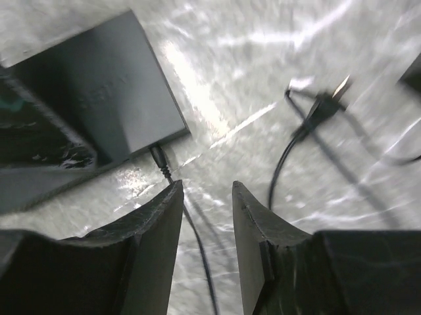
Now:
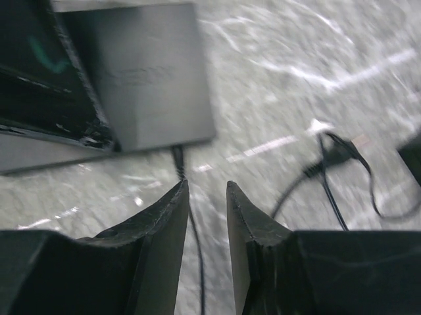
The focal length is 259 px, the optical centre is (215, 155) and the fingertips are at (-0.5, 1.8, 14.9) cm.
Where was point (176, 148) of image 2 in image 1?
[154, 149]
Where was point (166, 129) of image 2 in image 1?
[138, 134]
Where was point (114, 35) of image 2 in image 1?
[73, 64]
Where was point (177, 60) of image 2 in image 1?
[130, 68]
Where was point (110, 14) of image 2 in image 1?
[65, 46]
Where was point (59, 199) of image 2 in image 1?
[71, 221]
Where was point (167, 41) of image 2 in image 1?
[118, 53]
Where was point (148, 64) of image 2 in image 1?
[107, 80]
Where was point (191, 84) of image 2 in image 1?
[148, 86]
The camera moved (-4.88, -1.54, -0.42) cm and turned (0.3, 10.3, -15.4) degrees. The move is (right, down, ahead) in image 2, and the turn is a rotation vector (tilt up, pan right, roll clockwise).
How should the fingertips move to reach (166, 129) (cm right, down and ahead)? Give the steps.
Same point in image 1: (138, 134)
Lens distortion: small
Corrected for the turn = (138, 134) rotated by (-0.3, -10.3, 15.4) degrees = (94, 106)
Disparity in x = 94 - 166 = -72 px
Pixels from centre = 94 - 215 = -121 px
Depth = (focal length * move right - pixels from centre * move ahead) / disparity = (259 * (-4.88) - (-121) * (-0.42)) / (-72) = (-1263.92 - 50.82) / (-72) = -1314.74 / (-72) = 18.3 cm
Right of the camera = (x - centre x) * depth / focal length = (166 - 215) * 18.3 / 259 = -3.5 cm
Down from the camera = (y - centre y) * depth / focal length = (129 - 155) * 18.3 / 259 = -1.8 cm
From the fingertips = (right, down, depth) - fingertips = (-3.5, -1.8, 18.3) - (-0.5, 1.8, 14.9) = (-3.0, -3.6, 3.4) cm
Between the fingers? no
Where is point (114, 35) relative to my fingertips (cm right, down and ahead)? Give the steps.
Same point in image 1: (73, 64)
Lens distortion: small
Corrected for the turn = (73, 64) rotated by (-0.3, -10.3, 15.4) degrees = (41, 10)
Disparity in x = 41 - 114 = -73 px
Pixels from centre = 41 - 215 = -174 px
Depth = (focal length * move right - pixels from centre * move ahead) / disparity = (259 * (-4.88) - (-174) * (-0.42)) / (-73) = (-1263.92 - 73.08) / (-73) = -1337 / (-73) = 18.3 cm
Right of the camera = (x - centre x) * depth / focal length = (114 - 215) * 18.3 / 259 = -7.1 cm
Down from the camera = (y - centre y) * depth / focal length = (35 - 155) * 18.3 / 259 = -8.5 cm
From the fingertips = (right, down, depth) - fingertips = (-7.1, -8.5, 18.3) - (-0.5, 1.8, 14.9) = (-6.6, -10.3, 3.4) cm
Between the fingers? no
